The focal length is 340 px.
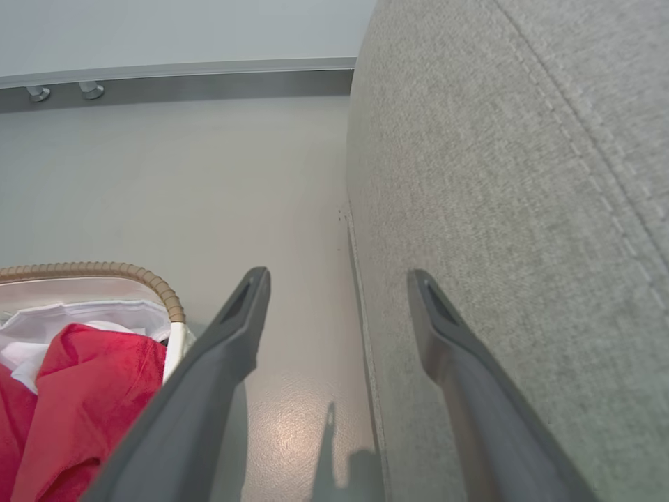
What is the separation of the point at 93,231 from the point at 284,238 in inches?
11.12

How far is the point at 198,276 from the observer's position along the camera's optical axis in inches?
17.86

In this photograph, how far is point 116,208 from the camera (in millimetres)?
512

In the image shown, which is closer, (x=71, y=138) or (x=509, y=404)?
(x=509, y=404)

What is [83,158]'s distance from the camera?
56.5 centimetres

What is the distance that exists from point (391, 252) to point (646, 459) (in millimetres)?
125

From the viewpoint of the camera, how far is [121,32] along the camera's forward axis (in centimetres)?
51.0

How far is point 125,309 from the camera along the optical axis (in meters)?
0.308

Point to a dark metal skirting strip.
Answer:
(214, 78)

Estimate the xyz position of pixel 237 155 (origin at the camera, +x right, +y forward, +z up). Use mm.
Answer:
(-162, 575, 159)

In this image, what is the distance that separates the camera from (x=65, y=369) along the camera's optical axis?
23.5cm

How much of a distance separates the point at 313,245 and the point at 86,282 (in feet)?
0.895

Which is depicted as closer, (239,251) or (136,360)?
(136,360)

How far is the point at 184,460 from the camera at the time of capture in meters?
0.055

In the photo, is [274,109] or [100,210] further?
[274,109]

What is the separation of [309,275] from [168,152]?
33.4cm

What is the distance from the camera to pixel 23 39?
0.502 metres

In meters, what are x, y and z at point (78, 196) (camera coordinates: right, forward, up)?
(-0.401, 0.523, 0.086)

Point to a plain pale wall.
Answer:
[122, 28]
